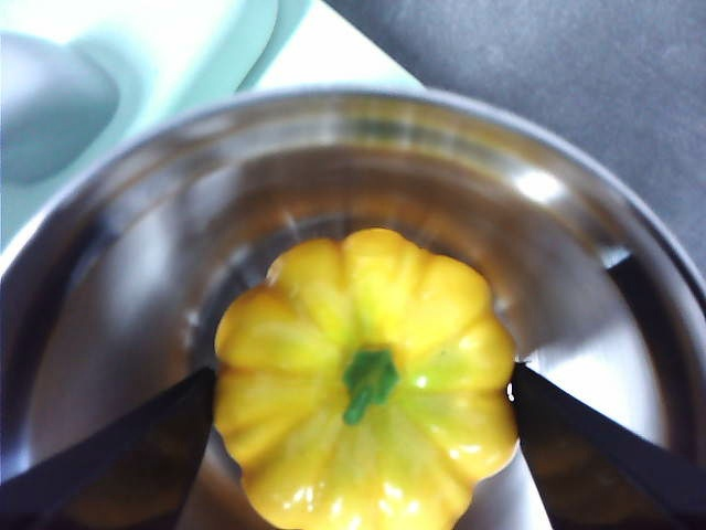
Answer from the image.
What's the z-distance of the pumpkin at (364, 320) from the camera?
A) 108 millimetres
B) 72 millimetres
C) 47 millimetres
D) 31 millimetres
A)

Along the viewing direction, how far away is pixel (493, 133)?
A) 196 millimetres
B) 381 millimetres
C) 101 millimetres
C)

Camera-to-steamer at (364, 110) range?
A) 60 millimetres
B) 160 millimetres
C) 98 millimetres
C)

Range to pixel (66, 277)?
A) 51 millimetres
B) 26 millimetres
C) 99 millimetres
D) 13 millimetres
C)

